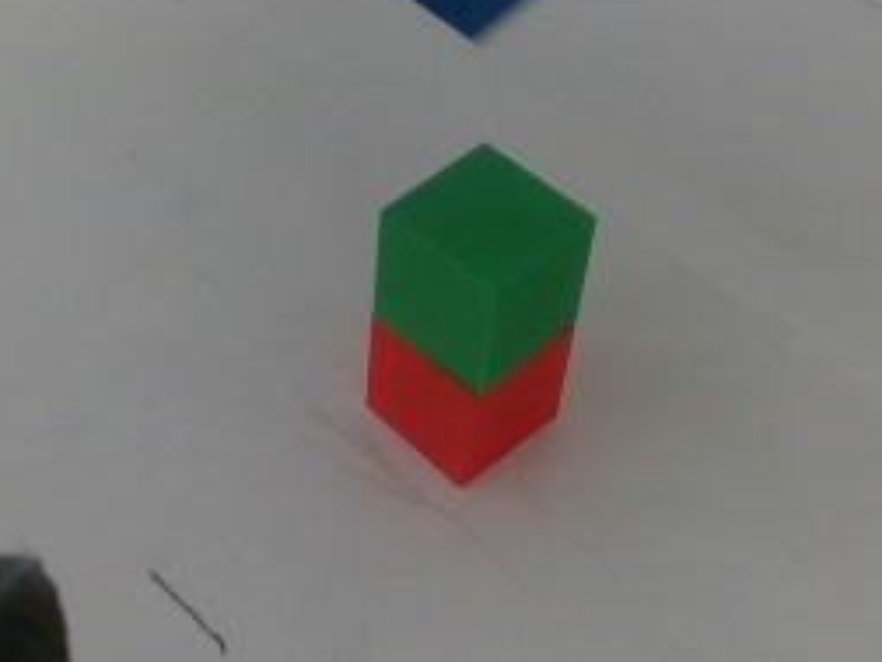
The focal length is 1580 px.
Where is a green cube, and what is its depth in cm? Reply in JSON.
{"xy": [484, 236], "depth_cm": 49.8}
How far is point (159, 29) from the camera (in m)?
0.712
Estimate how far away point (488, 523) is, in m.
0.552
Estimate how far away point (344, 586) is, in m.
0.529
